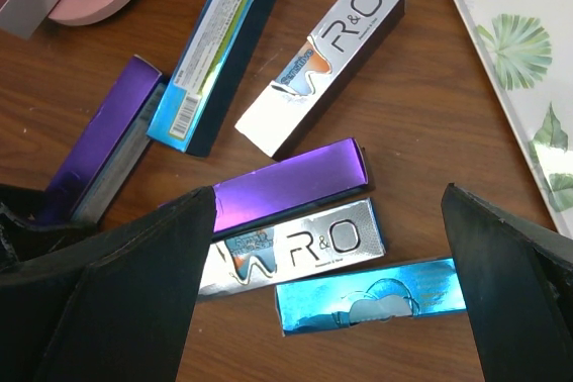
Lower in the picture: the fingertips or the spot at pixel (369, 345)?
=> The spot at pixel (369, 345)
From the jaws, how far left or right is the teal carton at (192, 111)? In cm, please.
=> Left: 12.8 cm
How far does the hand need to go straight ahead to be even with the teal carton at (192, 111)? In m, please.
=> Roughly 0.178 m
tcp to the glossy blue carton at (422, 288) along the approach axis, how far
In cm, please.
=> Roughly 2.6 cm
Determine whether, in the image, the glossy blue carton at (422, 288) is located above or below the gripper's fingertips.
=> Below
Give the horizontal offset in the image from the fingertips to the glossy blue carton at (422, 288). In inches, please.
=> Right: 2.7 in
